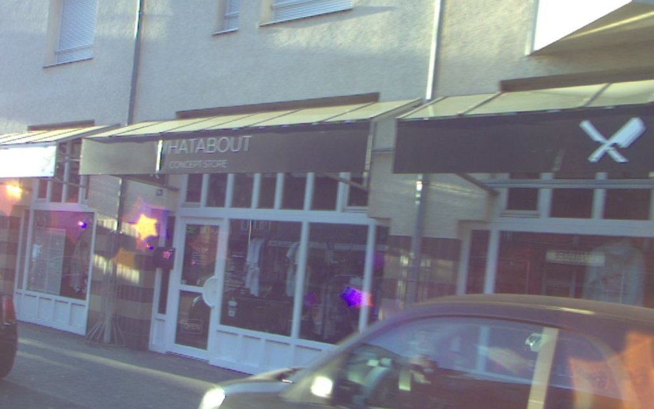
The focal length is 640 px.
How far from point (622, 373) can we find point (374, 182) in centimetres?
580

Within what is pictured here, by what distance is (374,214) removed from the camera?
809cm

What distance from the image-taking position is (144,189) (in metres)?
9.27

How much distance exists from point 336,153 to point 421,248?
5.26 feet

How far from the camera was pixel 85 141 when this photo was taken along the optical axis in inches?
386

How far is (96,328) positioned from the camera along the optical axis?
1025 cm

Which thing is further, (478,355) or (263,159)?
(263,159)

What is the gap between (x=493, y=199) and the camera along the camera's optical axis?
24.7 ft

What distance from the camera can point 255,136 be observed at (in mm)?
7728

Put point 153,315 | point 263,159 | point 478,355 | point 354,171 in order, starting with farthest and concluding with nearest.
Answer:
point 153,315 → point 263,159 → point 354,171 → point 478,355

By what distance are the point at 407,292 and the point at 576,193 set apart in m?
2.00

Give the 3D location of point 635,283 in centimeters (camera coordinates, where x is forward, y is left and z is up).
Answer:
(706, -310, -80)

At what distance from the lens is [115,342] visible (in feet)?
32.7

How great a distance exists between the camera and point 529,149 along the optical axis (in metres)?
6.03

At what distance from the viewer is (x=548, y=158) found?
5920 millimetres

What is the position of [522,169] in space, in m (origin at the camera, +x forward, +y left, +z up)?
(6.04, -1.69, 0.28)

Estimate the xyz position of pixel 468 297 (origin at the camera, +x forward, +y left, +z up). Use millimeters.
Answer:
(7670, -1608, -1053)

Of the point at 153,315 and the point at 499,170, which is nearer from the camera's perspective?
the point at 499,170

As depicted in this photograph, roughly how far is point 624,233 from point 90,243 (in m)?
8.74

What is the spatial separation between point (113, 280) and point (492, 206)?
5944 millimetres

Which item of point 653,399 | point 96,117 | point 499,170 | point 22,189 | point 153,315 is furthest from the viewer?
point 22,189

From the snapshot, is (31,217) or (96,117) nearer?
(96,117)

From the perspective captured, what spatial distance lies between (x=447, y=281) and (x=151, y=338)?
496 centimetres
